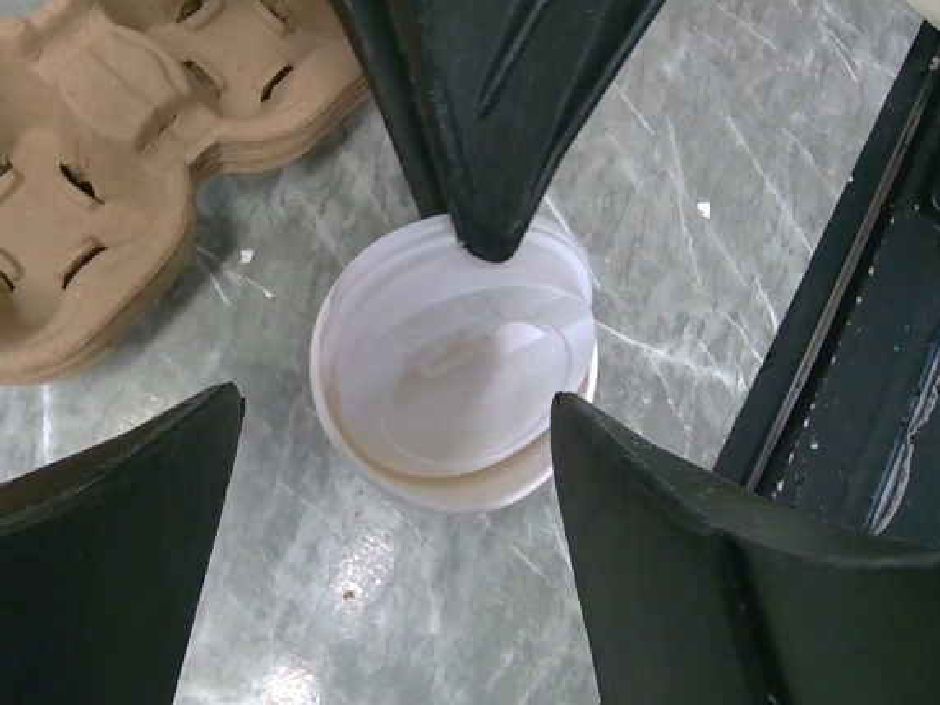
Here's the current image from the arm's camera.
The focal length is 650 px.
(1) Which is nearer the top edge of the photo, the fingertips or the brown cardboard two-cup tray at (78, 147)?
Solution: the brown cardboard two-cup tray at (78, 147)
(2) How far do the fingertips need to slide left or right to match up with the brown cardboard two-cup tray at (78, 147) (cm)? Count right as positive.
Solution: -11.7
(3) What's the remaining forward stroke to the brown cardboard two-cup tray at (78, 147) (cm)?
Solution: 11.3
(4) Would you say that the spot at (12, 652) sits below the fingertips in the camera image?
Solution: yes
